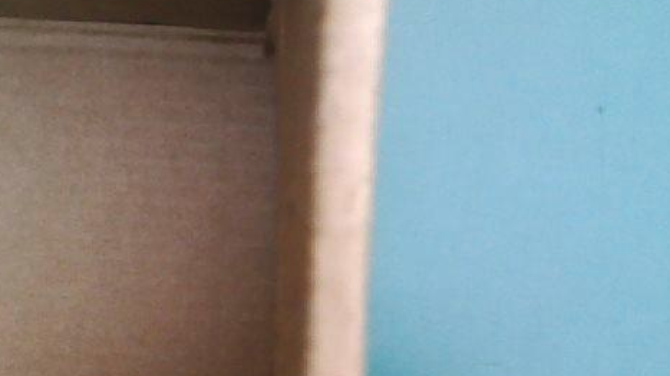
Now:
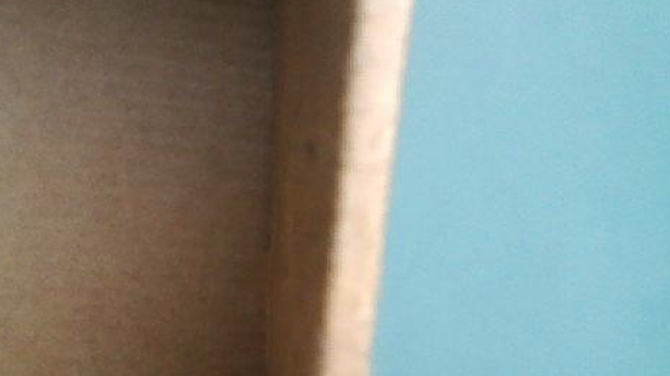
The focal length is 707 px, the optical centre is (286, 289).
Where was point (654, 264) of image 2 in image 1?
out of view
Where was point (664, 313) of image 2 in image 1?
out of view
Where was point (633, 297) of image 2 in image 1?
out of view
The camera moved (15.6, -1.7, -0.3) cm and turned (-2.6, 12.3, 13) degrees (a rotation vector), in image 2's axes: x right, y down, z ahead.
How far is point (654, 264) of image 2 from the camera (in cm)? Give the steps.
Match in image 1: out of view, so can't triangulate
Depth by eye ~ 26.2 cm
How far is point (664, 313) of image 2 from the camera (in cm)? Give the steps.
Match in image 1: out of view, so can't triangulate
Depth by eye ~ 26.4 cm
